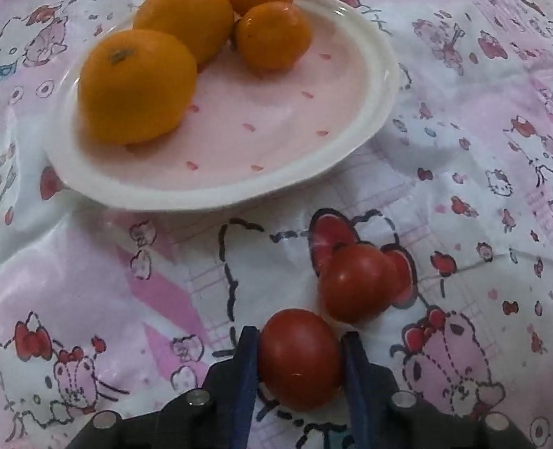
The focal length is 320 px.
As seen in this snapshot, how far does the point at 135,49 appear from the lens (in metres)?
0.114

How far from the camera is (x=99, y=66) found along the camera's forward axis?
0.366 feet

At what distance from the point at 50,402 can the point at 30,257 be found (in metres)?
0.071

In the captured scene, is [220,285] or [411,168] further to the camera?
[411,168]

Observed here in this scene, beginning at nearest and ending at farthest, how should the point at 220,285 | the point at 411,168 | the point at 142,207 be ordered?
the point at 142,207 < the point at 220,285 < the point at 411,168

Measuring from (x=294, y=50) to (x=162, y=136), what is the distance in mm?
86

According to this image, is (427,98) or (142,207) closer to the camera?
(142,207)

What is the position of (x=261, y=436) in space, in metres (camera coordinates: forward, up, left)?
(0.105, -0.084, 0.007)

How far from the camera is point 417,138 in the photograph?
0.158 m

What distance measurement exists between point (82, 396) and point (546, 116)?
36.2 cm

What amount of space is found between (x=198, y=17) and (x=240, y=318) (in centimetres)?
16.2

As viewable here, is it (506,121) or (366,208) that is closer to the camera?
(366,208)

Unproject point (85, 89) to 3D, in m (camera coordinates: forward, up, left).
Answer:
(0.116, 0.064, 0.088)

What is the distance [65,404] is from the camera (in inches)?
3.90

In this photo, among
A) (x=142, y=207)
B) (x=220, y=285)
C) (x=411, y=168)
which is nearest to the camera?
(x=142, y=207)

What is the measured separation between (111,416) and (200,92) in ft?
0.540

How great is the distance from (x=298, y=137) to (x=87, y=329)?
135 mm

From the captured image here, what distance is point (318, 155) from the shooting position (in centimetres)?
12.6

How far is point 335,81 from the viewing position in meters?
0.170

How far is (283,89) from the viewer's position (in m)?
0.171

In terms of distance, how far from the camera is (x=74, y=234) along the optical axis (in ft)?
0.428

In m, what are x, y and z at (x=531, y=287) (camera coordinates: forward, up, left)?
(0.123, -0.029, -0.134)

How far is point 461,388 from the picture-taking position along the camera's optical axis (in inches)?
4.35
